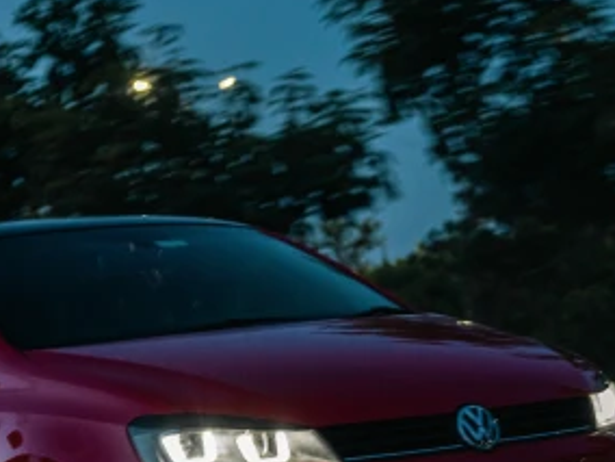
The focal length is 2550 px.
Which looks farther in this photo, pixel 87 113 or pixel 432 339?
pixel 87 113

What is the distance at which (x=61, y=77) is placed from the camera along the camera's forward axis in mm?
20520

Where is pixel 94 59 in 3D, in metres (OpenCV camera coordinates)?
(-1.68, -1.34, 20.04)

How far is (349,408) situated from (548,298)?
8.12 m

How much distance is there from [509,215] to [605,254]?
565 mm

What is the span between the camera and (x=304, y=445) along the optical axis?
22.1ft

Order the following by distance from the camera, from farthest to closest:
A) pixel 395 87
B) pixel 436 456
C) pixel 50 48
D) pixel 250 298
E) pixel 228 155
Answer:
pixel 50 48 > pixel 228 155 > pixel 395 87 > pixel 250 298 > pixel 436 456

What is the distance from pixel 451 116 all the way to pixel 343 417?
775 cm

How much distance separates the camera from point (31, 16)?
67.7ft

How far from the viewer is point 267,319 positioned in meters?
7.98

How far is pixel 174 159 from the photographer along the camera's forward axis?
17.3m

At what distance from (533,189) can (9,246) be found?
5.85m

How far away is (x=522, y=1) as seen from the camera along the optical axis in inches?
563

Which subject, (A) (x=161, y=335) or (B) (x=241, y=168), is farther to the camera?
(B) (x=241, y=168)

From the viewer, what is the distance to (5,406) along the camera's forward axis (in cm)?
738

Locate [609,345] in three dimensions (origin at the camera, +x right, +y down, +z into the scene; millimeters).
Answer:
(1777, 676, 14994)

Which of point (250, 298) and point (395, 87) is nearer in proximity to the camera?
point (250, 298)

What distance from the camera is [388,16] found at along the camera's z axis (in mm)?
14446

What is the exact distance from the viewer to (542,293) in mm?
14755

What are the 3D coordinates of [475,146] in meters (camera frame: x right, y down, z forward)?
(0.93, -0.47, 14.15)

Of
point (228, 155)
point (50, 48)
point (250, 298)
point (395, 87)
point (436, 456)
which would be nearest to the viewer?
point (436, 456)

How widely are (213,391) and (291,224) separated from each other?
10396 millimetres

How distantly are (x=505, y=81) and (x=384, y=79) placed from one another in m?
0.78
